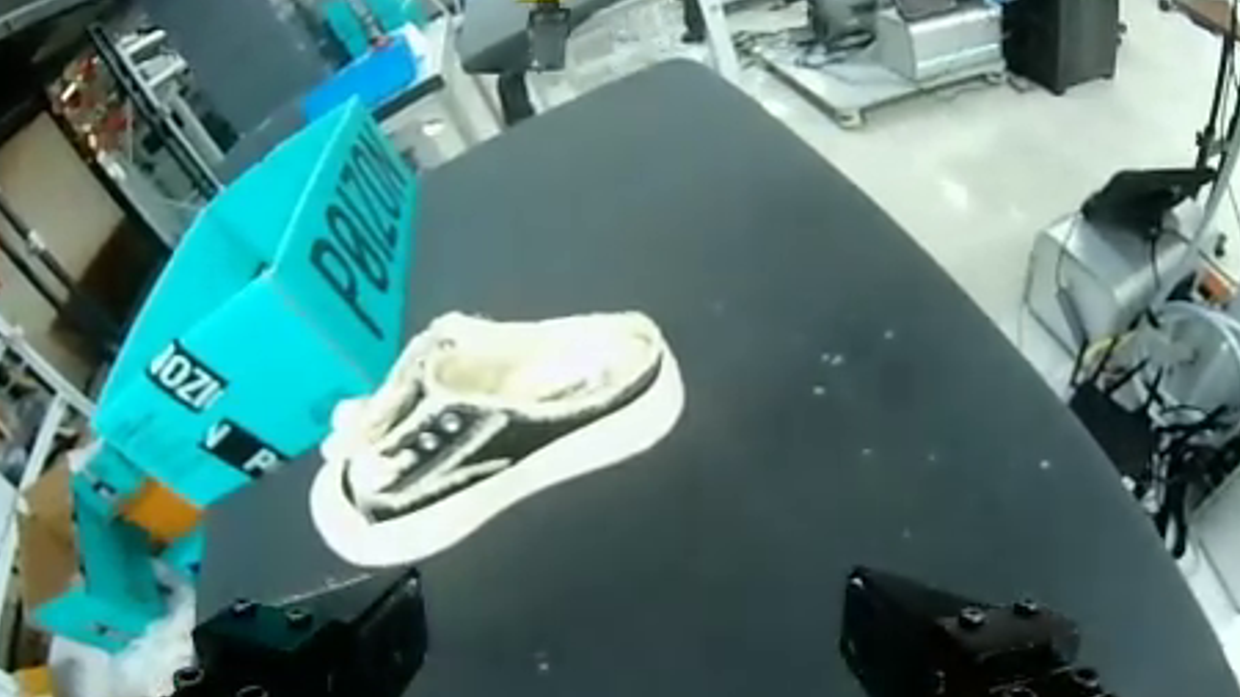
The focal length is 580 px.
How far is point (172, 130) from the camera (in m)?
2.62
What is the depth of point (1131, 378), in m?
0.74
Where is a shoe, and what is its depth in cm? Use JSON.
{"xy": [489, 414], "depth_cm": 28.7}
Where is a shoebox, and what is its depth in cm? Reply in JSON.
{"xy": [274, 312], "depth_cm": 35.5}
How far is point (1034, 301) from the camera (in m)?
0.94
